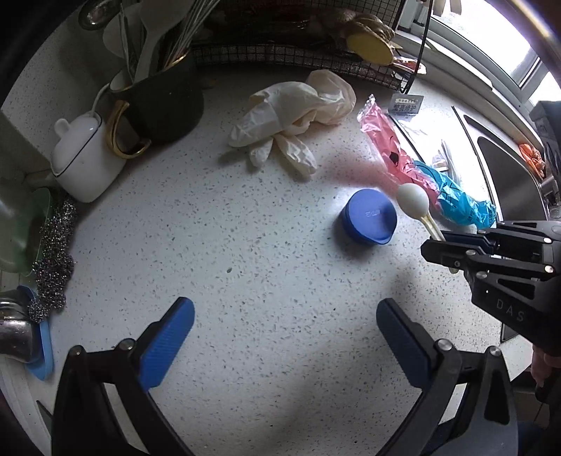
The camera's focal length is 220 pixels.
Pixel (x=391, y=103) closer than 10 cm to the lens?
No.
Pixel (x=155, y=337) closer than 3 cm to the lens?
No.
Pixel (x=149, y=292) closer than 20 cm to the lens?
Yes.
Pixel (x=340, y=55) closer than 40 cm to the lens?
Yes.
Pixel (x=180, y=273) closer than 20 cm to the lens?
Yes.
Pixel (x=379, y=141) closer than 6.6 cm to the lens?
No.
